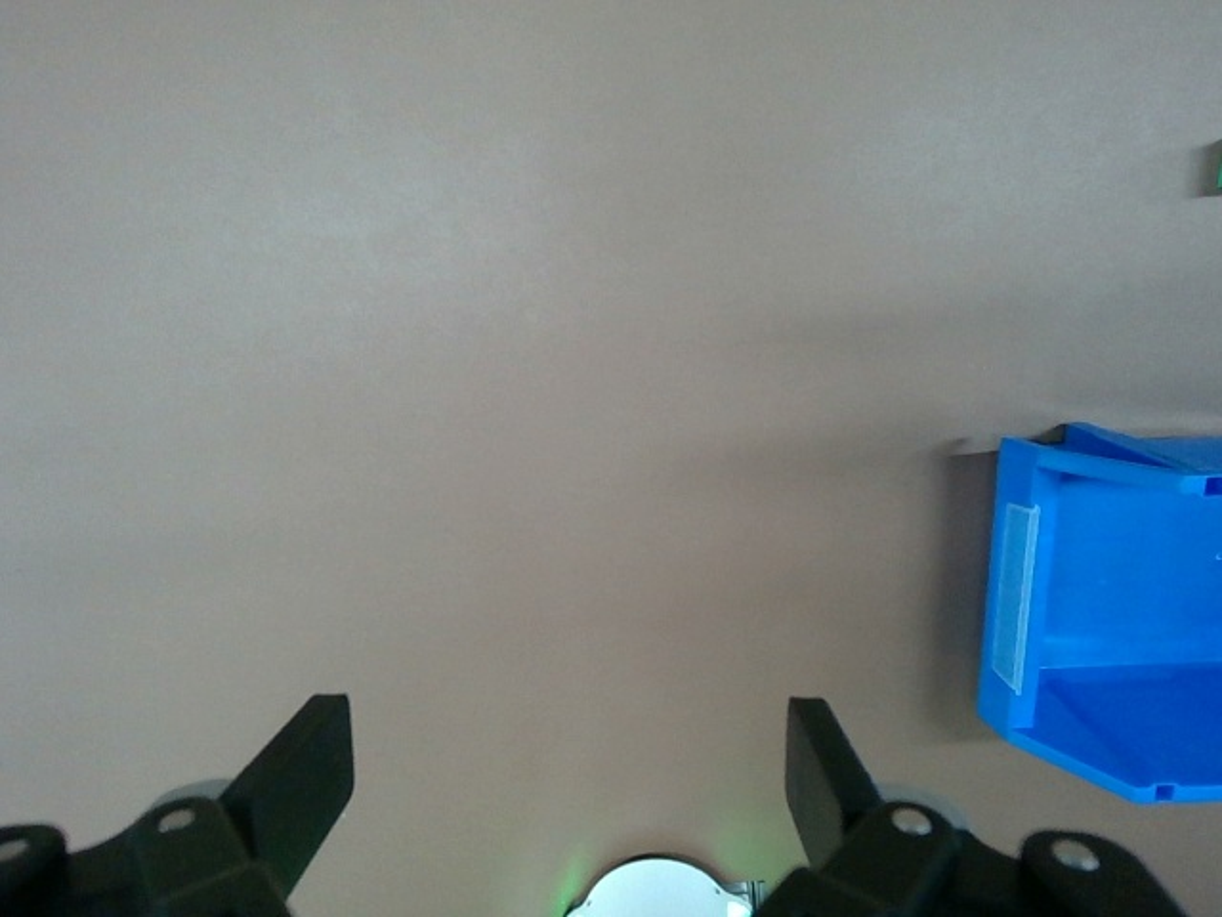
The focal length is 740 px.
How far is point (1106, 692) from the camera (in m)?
0.62
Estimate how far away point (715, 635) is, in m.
0.65
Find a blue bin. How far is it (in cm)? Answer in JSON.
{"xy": [1100, 660], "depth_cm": 64.2}
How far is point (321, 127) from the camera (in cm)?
54.6
